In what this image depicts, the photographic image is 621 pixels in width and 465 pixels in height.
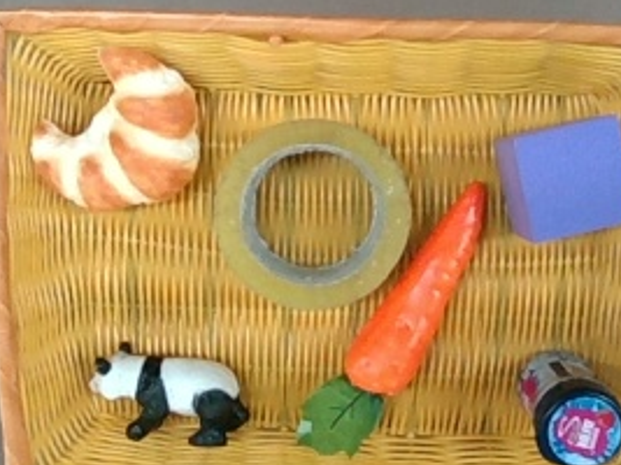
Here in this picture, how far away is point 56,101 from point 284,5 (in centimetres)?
14.9

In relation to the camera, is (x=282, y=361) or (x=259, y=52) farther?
(x=282, y=361)

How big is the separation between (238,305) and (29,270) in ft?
0.42

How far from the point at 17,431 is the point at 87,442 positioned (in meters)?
0.05

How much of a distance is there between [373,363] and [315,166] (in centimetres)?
12.7

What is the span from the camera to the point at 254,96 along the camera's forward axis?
0.56 meters

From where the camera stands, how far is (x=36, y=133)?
533 mm

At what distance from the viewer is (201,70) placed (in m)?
0.54

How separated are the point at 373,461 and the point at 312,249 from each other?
13.6 cm

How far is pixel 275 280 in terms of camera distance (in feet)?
1.72

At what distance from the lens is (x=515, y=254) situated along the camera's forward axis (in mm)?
558

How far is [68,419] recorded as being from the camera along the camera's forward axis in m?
0.56

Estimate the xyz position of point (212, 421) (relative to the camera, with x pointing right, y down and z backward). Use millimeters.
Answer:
(-59, 115, -549)

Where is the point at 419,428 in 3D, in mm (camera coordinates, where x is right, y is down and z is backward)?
(70, 126, -574)

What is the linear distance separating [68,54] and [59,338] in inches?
6.75

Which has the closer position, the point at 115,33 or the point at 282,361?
the point at 115,33

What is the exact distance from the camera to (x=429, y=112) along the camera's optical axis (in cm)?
55.6

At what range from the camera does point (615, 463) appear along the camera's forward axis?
0.53 meters

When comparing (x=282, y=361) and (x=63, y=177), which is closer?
(x=63, y=177)

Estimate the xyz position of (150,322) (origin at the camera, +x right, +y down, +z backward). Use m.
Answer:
(-0.101, 0.057, -0.576)

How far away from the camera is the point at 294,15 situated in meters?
0.56
